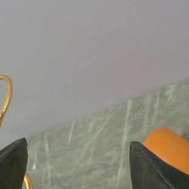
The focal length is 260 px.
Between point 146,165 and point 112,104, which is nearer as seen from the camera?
point 146,165

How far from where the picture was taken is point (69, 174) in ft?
1.868

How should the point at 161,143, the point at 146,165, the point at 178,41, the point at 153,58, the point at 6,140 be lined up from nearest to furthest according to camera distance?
1. the point at 146,165
2. the point at 161,143
3. the point at 178,41
4. the point at 153,58
5. the point at 6,140

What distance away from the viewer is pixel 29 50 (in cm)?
46.2

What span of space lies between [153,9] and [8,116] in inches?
16.38

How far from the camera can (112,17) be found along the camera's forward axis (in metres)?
0.411

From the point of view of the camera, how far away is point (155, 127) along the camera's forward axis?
0.511 meters

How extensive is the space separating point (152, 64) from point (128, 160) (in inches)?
7.48

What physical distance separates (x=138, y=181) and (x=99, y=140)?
1.509 feet

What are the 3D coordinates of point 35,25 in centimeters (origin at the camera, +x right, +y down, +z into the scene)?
(-9.3, -10.8, 41.8)

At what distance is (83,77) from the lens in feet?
1.716

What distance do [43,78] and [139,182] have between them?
43.4 cm

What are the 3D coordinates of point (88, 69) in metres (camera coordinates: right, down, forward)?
(-0.012, -0.047, 0.504)

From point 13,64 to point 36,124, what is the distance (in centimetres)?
21.9

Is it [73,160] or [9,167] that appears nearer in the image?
[9,167]

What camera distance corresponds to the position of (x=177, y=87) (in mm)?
527

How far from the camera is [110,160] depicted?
530mm

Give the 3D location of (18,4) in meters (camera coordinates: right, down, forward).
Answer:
(-0.110, -0.130, 0.388)

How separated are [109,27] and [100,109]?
0.231m

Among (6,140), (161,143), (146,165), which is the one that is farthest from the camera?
(6,140)

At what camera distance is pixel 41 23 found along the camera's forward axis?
1.369ft

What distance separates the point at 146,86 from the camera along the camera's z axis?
1.790ft

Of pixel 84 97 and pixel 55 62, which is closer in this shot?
pixel 55 62
